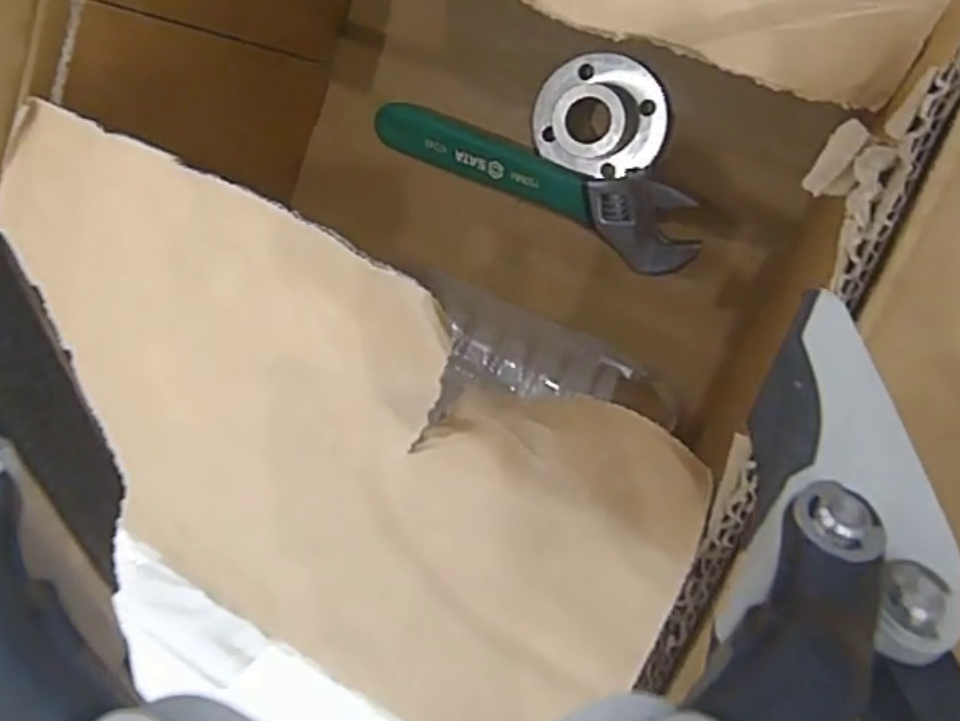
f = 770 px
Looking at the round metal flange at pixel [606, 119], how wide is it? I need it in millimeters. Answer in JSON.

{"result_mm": 56}

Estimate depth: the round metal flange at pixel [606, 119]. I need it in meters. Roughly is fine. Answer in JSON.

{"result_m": 0.32}

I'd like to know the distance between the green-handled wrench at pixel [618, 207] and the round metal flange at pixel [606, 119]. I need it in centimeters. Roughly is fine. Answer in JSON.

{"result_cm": 4}

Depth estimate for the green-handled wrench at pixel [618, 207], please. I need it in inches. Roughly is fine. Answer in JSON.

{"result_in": 12}

